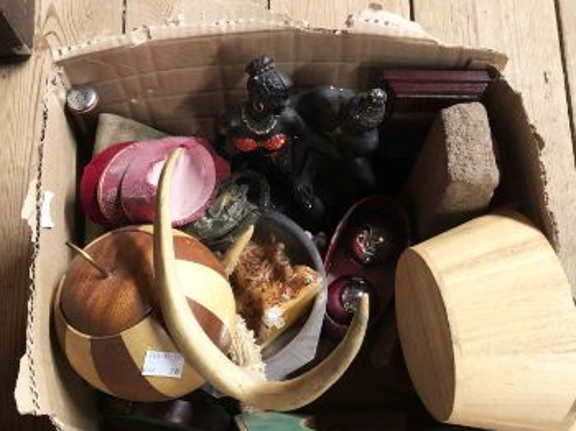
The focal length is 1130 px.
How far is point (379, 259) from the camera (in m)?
0.922
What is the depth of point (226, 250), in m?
0.864
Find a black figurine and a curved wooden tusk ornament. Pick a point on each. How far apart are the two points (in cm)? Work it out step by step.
Black figurine: pixel (344, 155), depth ≈ 88.3 cm
Curved wooden tusk ornament: pixel (213, 356), depth ≈ 72.3 cm
Difference across the image ≈ 17.5 cm
Depth difference = 88.3 - 72.3 = 16.0 cm
Total distance = sqrt(difference across the image^2 + depth difference^2) = sqrt(17.5^2 + 16.0^2) = 23.7 cm
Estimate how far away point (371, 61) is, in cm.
84.5
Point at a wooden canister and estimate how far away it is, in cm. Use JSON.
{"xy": [492, 329], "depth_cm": 76.5}
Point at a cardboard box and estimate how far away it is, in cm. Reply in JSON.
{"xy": [193, 104], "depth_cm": 87.4}
